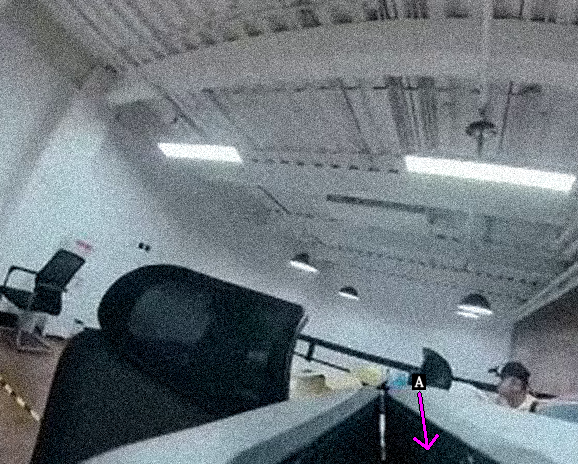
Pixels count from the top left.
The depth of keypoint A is 6.5 cm.
